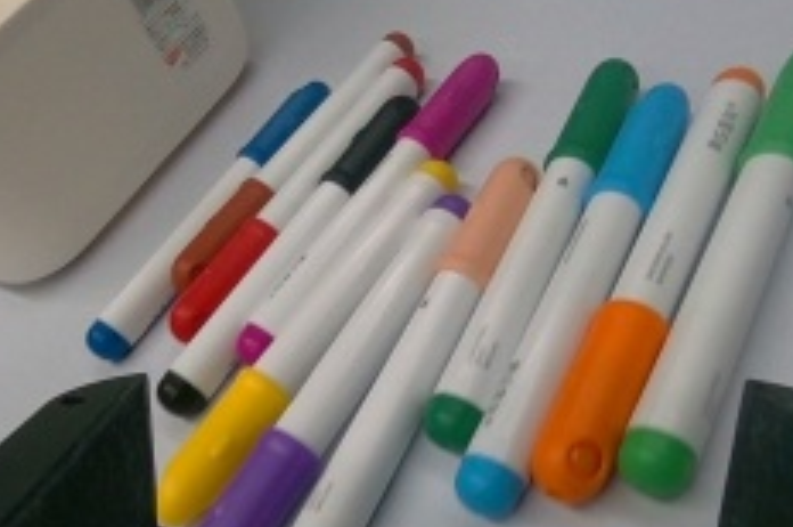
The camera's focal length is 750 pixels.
nearer to lens (the orange marker @ (x=575, y=453) / the blue marker @ (x=128, y=319)): The orange marker.
the orange marker @ (x=575, y=453) est. width: 14 millimetres.
the green marker @ (x=681, y=402) range from camera: 154 millimetres.
the orange marker @ (x=575, y=453) to the blue marker @ (x=128, y=319) straight line: 164 millimetres.
